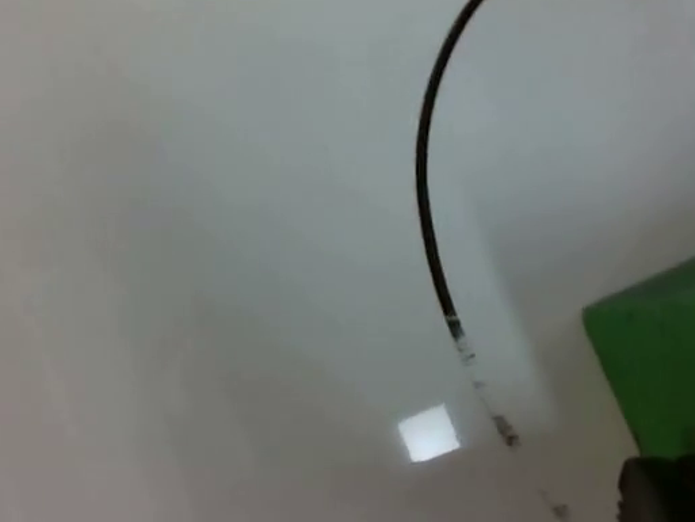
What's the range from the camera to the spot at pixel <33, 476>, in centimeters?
about 12.9 centimeters

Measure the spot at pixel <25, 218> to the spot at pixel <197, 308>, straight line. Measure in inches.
about 1.2 inches

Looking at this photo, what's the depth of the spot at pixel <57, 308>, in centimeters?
about 13.3 centimeters

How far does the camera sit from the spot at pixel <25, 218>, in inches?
about 5.3 inches

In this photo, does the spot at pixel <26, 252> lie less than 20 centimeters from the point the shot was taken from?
yes

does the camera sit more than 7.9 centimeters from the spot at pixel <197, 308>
yes

